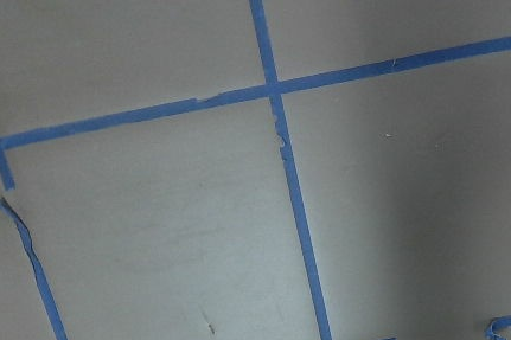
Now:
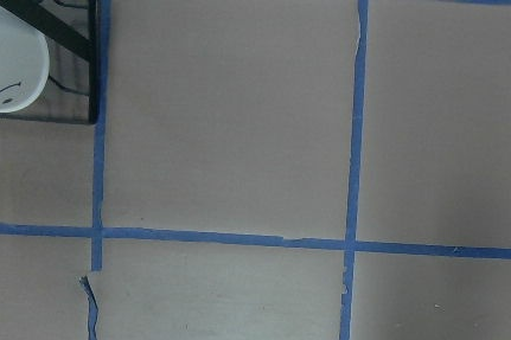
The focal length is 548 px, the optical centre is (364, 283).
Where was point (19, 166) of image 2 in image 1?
out of view
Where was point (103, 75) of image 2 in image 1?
out of view
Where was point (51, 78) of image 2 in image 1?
out of view
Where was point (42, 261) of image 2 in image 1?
out of view
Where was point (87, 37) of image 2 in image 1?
out of view
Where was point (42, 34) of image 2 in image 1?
out of view
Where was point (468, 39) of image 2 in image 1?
out of view
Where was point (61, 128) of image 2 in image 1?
out of view
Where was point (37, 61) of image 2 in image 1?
out of view
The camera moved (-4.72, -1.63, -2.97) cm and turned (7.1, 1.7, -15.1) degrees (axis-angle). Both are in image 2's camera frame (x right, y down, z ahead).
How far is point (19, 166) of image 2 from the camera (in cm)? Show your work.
Match in image 1: out of view, so can't triangulate
Depth ≈ 51.9 cm
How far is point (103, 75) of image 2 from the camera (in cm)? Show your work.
Match in image 1: out of view, so can't triangulate
Depth ≈ 51.5 cm
